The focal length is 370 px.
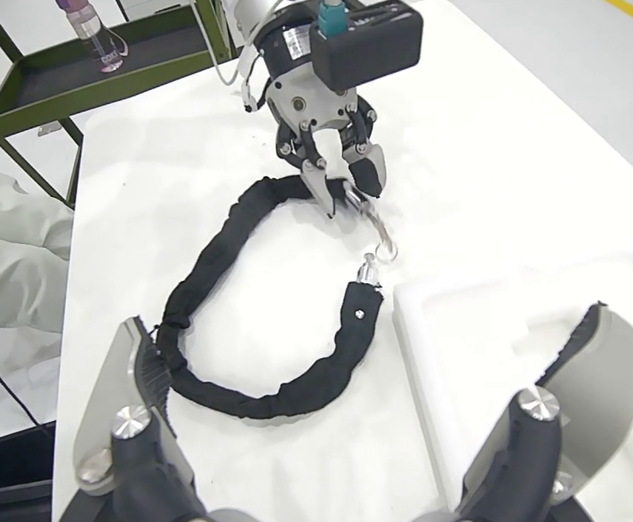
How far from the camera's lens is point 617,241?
0.864ft

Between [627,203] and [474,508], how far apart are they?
0.391 m

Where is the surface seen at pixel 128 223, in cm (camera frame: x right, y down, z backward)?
(-22.2, -4.2, -45.4)

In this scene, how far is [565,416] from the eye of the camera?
0.074m

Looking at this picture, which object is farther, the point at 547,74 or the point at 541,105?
the point at 547,74

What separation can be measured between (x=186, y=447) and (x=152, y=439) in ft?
0.827

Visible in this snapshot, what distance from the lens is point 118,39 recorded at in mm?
1149

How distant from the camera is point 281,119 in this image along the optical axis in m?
0.328

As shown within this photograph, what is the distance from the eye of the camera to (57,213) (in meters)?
0.693

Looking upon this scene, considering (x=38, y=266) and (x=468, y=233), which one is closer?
(x=468, y=233)

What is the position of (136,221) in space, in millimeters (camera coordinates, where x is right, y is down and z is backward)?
(-213, -45, -454)

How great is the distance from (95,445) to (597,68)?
6.322 feet

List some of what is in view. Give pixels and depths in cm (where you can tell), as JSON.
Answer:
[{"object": "chain", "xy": [257, 406]}, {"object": "green shelf", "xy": [21, 81], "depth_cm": 113.5}]

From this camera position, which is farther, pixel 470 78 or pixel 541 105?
pixel 470 78

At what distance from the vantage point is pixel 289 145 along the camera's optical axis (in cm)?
32.8

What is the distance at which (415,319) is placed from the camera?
0.267 meters

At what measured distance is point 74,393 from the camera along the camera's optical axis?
1.124 feet

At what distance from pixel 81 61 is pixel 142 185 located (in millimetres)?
955
